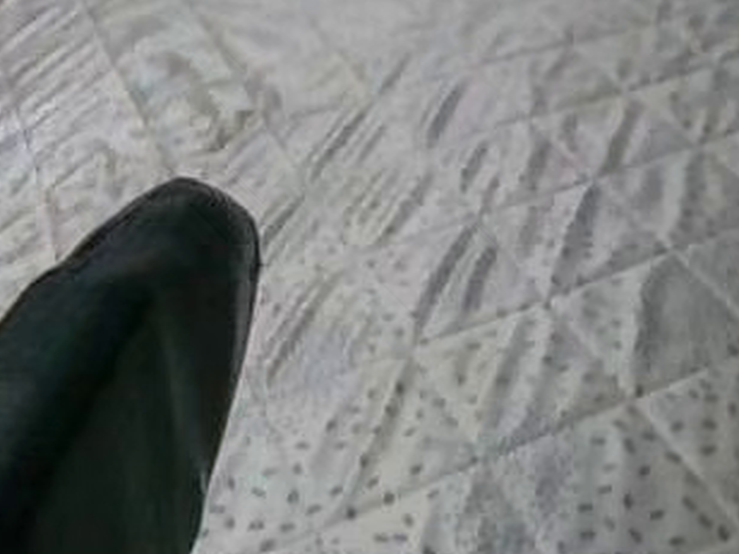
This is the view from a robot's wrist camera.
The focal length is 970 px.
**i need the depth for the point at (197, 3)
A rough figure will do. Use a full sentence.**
Relative to the camera, the point at (197, 3) sits at a depth of 1068 millimetres.

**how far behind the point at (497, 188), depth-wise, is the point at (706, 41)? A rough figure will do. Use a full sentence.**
How much farther the point at (706, 41) is than the point at (497, 188) from the camera: 117 millimetres.

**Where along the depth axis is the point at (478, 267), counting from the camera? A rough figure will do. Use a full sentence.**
From the lens, the point at (478, 267) is about 695 millimetres away.

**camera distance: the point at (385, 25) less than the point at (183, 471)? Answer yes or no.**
No

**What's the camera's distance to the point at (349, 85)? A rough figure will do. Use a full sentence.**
The estimated depth of the point at (349, 85) from the camera is 900 millimetres.

